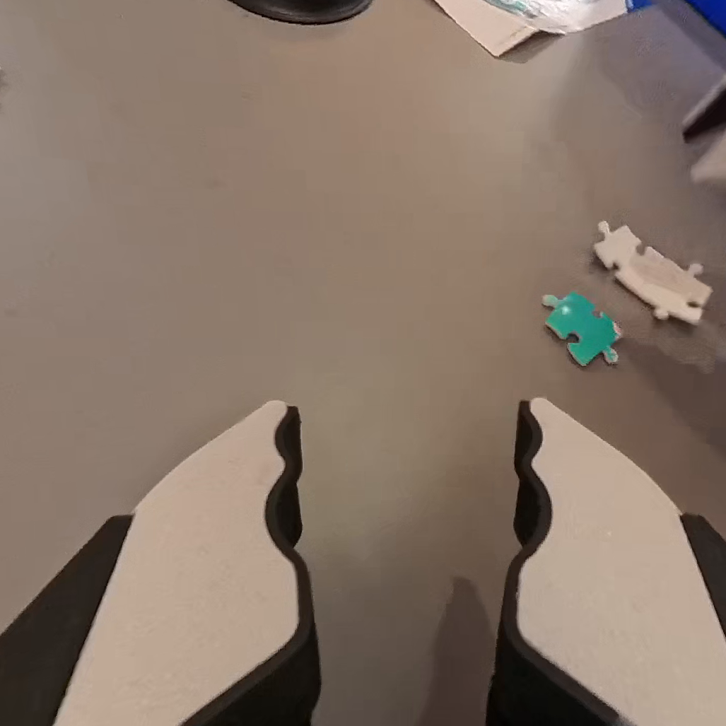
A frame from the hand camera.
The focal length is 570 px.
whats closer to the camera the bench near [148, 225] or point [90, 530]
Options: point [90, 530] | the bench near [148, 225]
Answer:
point [90, 530]
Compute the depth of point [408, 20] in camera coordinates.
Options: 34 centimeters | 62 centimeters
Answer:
34 centimeters
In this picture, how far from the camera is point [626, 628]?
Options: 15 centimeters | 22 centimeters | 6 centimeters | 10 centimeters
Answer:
6 centimeters
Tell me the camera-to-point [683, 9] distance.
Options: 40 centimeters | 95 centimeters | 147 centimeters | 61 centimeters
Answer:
40 centimeters
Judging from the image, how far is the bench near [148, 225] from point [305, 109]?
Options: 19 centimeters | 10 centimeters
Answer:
10 centimeters
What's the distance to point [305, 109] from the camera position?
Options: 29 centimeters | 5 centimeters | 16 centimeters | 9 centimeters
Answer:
29 centimeters
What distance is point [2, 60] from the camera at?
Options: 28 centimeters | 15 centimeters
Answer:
28 centimeters
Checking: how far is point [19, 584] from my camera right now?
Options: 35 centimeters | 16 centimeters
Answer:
16 centimeters
